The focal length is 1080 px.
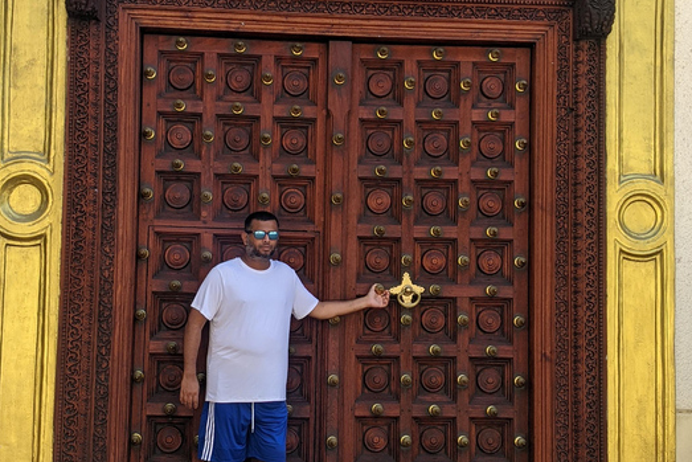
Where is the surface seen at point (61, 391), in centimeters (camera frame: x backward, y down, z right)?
(-509, 75, -133)

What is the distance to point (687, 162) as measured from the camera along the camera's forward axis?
544cm

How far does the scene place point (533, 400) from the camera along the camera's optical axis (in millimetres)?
5373

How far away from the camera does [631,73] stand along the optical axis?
17.7 ft

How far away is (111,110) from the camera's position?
5201mm

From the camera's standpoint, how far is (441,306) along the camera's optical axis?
546 centimetres

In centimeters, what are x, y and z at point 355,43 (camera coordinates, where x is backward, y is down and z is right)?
(-545, -95, 5)

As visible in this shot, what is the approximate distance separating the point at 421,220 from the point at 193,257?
1152 mm

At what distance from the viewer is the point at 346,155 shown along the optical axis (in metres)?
5.40

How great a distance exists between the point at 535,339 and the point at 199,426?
170 cm

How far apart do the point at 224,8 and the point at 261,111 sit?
54cm

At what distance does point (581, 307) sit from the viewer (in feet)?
17.4

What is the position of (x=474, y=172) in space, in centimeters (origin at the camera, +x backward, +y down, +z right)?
(-547, -29, 65)

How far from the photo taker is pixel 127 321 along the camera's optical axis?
521cm

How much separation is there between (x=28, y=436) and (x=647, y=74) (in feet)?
11.4

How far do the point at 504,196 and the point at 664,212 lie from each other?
0.79 meters

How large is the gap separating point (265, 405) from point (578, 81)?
2.21 m

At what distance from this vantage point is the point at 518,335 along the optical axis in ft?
17.9
